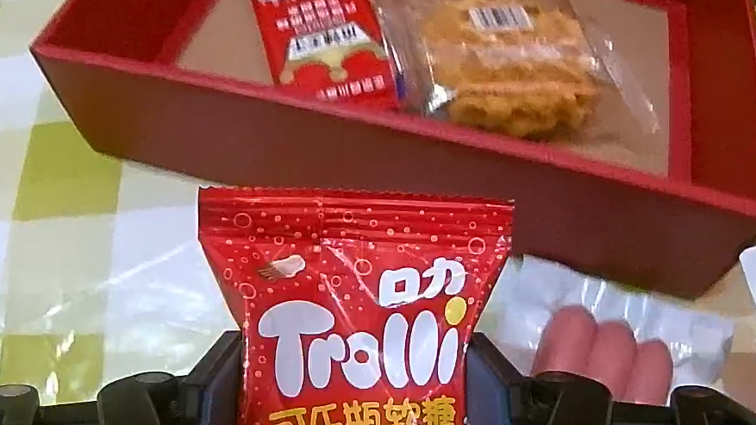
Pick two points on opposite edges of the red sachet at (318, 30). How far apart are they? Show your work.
Physical span ≈ 5.8 cm
Endpoints: (262, 48), (376, 12)
Span in the image = √((376 − 262)² + (48 − 12)²) = 120 px
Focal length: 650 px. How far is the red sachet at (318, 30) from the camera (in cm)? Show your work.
Depth = focal length × physical span / span in the image = 650 × 5.8 / 120 = 31.4 cm
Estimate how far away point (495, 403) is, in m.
0.11
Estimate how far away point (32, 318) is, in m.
0.25
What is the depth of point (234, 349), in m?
0.13
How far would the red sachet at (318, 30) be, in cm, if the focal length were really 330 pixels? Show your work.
Depth = focal length × physical span / span in the image = 330 × 5.8 / 120 = 15.9 cm
